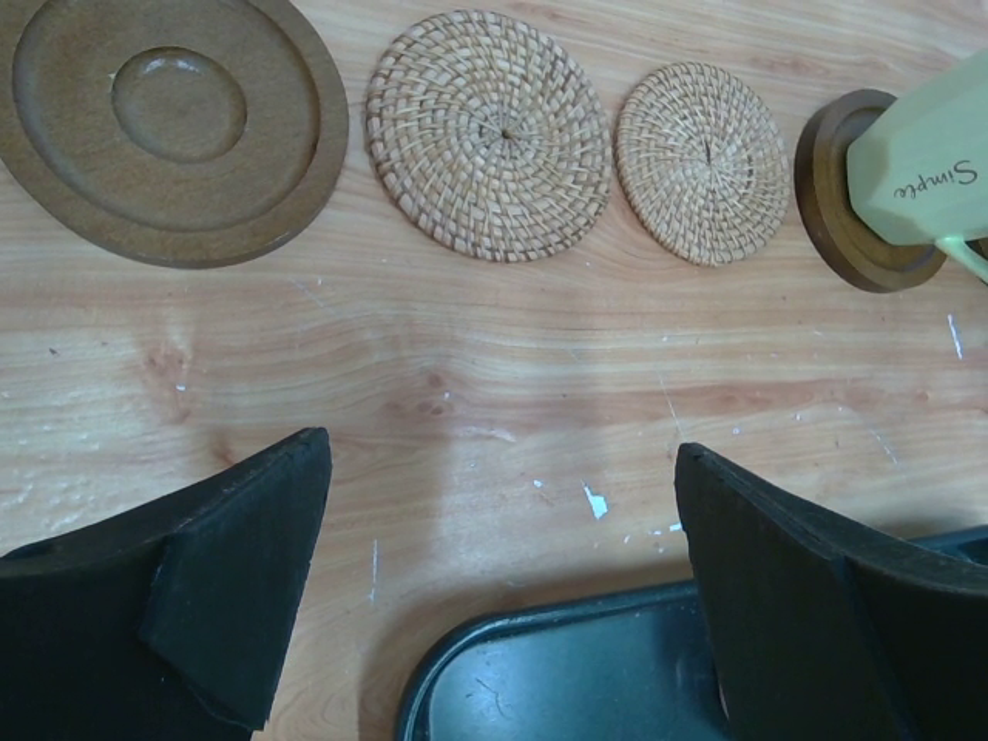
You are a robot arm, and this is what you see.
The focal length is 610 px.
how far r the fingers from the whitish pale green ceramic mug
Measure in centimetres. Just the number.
25.3
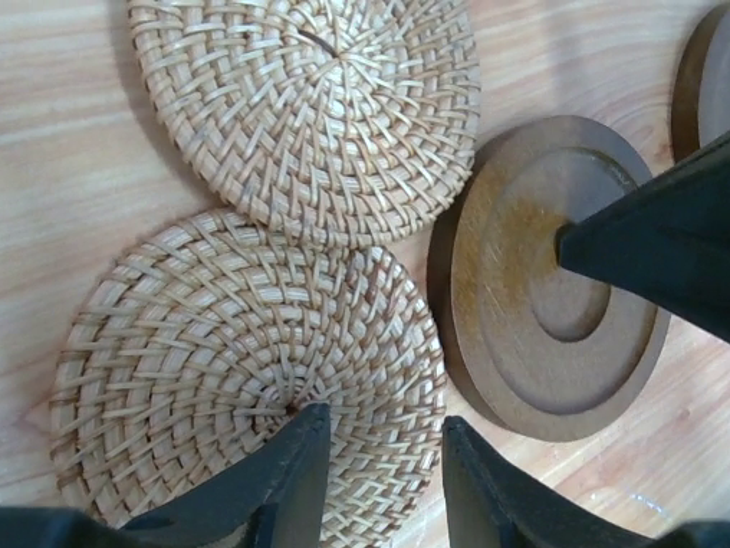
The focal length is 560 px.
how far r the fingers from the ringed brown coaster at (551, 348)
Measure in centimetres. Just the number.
7.6
